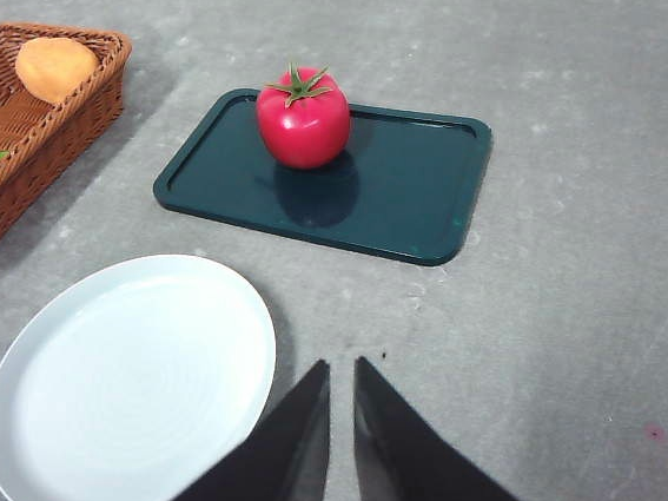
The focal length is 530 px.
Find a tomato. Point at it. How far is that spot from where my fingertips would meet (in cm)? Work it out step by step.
Where the fingertips would meet: pixel (343, 377), depth ≈ 12.3 cm
Tomato: pixel (304, 118), depth ≈ 41.2 cm
Forward = object depth − fingertip depth = 41.2 − 12.3 = 28.9 cm
Right of the fingertips ≈ -2.8 cm
Down from the fingertips ≈ -13.1 cm
Distance = √(forward² + right² + down²) = √(28.9² + (-2.8)² + (-13.1)²) = 31.9 cm
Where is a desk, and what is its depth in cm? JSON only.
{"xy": [564, 323], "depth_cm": 34.6}
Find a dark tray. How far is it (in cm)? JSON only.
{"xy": [402, 203], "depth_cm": 42.0}
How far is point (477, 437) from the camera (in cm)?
30.7
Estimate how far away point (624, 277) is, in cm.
36.2
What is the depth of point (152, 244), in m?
0.426
